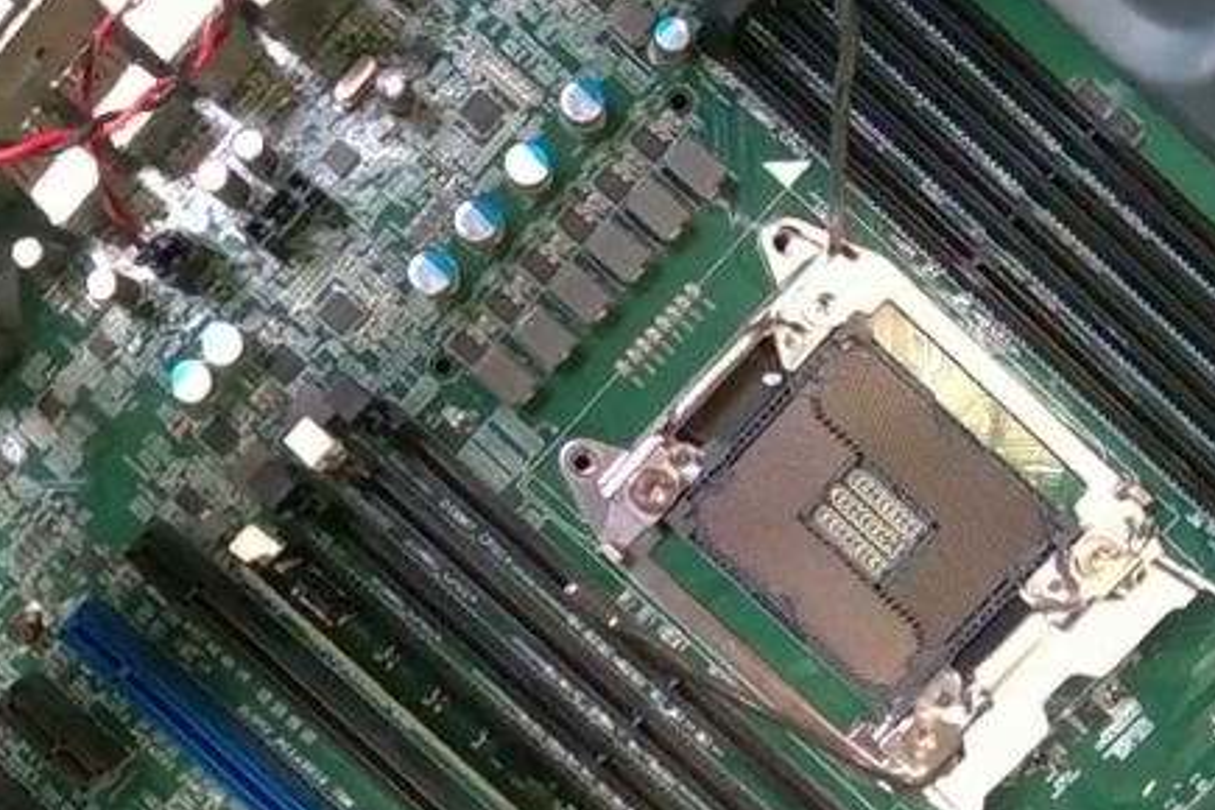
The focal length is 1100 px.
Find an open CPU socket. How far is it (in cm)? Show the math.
Location: (878, 512)
Endpoints: (708, 369), (1057, 691)
Apparent size = sqrt((1057 - 708)^2 + (691 - 369)^2) = 475 px
Real size ≈ 8.7 cm
Distance from the camera = focal length * real size / apparent size = 1100 * 8.7 / 475 = 20.1 cm
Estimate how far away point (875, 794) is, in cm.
21.4
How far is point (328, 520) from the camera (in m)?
0.210
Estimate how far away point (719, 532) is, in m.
0.211
